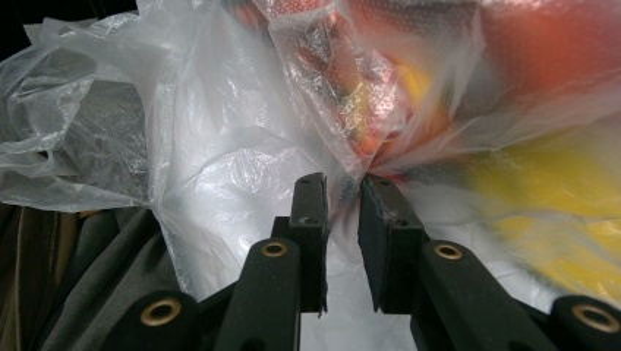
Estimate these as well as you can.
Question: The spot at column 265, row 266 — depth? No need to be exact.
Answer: ~6 cm.

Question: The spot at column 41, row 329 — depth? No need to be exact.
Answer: ~22 cm.

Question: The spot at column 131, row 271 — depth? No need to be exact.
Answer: ~26 cm.

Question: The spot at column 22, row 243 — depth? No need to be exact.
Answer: ~23 cm.

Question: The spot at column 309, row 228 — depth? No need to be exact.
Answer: ~8 cm.

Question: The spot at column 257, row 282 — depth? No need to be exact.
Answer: ~6 cm.

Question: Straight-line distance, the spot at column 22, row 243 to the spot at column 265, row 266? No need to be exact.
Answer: ~26 cm.

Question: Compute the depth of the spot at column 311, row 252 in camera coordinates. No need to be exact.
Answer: ~7 cm.

